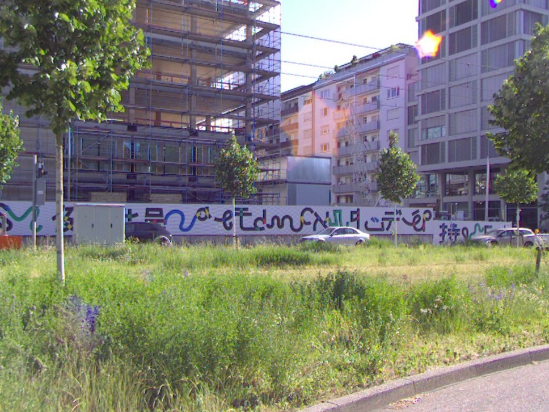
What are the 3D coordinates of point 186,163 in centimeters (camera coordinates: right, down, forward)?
(-757, -350, 4699)

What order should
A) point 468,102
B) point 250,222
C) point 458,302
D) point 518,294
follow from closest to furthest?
point 458,302 < point 518,294 < point 250,222 < point 468,102

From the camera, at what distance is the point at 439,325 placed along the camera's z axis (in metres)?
7.58

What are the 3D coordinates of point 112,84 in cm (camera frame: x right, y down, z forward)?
(-214, -153, 717)

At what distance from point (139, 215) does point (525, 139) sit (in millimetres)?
27412

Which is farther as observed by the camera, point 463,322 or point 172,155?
point 172,155

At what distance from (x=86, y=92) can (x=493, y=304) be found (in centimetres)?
622

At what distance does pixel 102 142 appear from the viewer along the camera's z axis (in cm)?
4153

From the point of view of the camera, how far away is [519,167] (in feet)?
42.2

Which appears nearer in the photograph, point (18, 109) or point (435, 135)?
point (18, 109)

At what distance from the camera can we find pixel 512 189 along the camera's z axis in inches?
1416

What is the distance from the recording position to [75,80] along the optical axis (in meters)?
6.21

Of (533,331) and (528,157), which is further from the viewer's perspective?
(528,157)

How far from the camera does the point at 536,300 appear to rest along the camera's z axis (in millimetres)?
9133

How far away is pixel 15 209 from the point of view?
1275 inches

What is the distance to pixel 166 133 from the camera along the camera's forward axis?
4392 centimetres

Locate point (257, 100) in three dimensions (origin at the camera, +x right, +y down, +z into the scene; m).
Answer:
(-1.74, -9.34, 51.62)

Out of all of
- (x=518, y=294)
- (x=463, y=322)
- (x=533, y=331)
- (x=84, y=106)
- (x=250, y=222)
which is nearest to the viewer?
(x=84, y=106)

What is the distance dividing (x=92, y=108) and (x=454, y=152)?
66060 mm

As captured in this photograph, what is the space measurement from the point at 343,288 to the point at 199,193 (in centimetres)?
3918

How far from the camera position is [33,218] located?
108 feet

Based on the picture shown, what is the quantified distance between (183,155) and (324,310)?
39.8 meters

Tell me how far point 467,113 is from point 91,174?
44.9m
